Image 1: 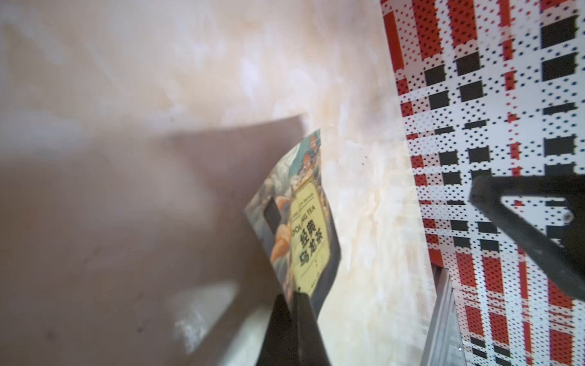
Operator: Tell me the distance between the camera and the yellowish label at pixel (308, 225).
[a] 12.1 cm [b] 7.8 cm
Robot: a
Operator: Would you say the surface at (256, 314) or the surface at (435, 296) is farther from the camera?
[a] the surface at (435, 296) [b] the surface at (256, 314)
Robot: a
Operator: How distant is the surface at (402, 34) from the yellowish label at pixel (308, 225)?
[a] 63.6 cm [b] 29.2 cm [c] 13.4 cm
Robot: b
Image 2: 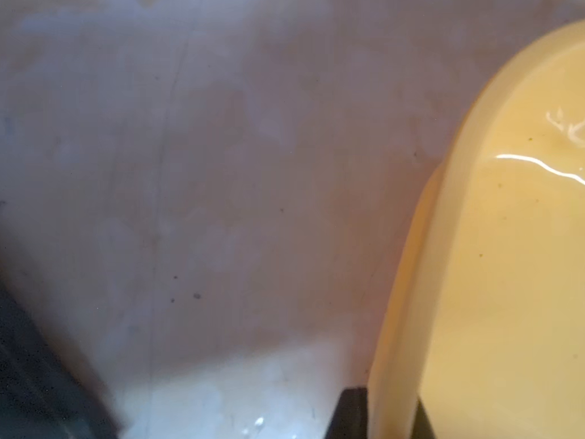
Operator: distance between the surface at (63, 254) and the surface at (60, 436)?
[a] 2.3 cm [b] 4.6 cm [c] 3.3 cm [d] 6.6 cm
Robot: b
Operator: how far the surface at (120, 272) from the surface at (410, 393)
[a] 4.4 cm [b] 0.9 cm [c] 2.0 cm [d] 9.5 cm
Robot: d
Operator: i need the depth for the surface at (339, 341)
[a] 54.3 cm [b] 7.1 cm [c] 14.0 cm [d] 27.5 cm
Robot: c
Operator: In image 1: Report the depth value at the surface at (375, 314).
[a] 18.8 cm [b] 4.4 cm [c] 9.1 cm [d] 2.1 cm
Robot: a
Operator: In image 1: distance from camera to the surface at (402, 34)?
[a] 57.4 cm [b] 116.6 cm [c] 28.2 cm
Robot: c
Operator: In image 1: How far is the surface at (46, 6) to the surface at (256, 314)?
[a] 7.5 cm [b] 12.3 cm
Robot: b
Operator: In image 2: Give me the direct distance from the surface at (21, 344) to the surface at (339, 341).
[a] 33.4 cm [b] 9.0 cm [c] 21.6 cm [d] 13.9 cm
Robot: b
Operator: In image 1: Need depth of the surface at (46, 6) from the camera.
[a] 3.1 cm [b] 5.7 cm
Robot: b
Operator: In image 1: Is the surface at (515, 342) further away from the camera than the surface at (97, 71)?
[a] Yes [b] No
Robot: a
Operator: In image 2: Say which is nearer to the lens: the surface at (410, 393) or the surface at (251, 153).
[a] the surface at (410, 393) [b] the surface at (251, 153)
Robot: a
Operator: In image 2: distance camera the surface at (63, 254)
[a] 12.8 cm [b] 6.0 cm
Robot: a
